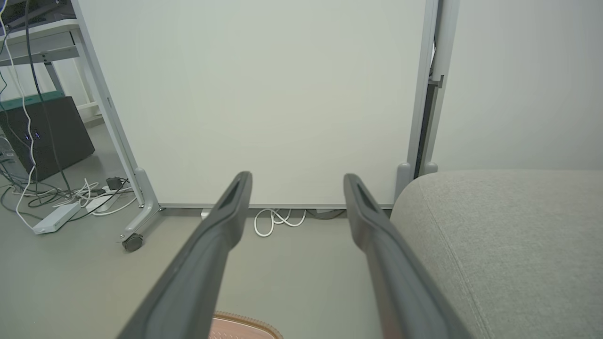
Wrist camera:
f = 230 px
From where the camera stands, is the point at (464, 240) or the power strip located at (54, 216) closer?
the point at (464, 240)
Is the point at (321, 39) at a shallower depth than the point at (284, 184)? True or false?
true
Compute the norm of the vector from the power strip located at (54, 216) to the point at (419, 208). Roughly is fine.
58 inches
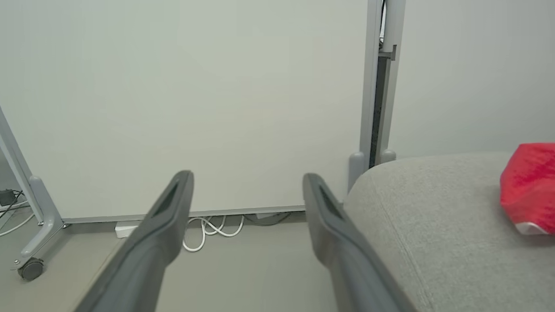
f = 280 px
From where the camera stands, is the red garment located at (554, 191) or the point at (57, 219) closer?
the red garment located at (554, 191)
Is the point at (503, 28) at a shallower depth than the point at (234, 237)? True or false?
true
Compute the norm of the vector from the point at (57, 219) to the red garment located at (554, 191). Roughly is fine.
45 inches
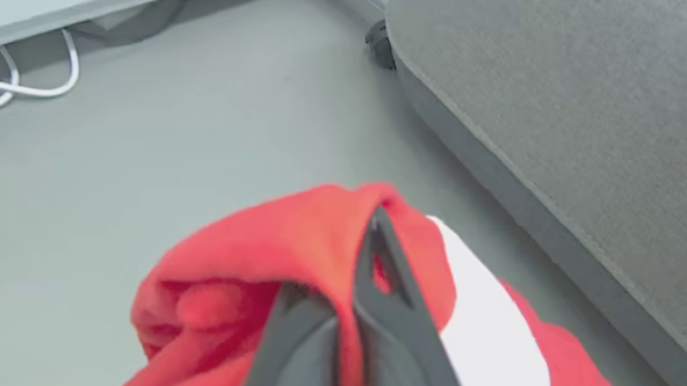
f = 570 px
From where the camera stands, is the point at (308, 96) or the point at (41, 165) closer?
the point at (41, 165)
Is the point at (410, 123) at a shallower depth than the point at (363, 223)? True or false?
false
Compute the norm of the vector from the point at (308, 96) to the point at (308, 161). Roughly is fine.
4 inches
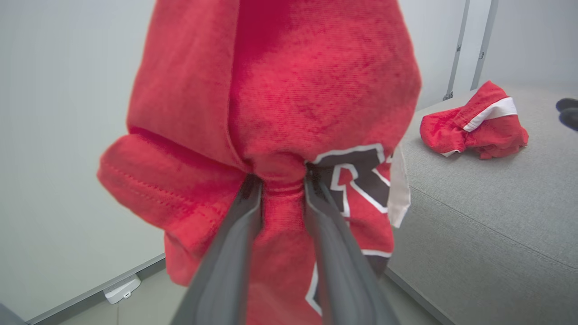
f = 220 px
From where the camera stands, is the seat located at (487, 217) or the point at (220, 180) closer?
the point at (220, 180)
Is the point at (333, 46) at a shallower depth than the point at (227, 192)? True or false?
true
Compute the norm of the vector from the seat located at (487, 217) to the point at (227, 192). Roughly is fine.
17 inches
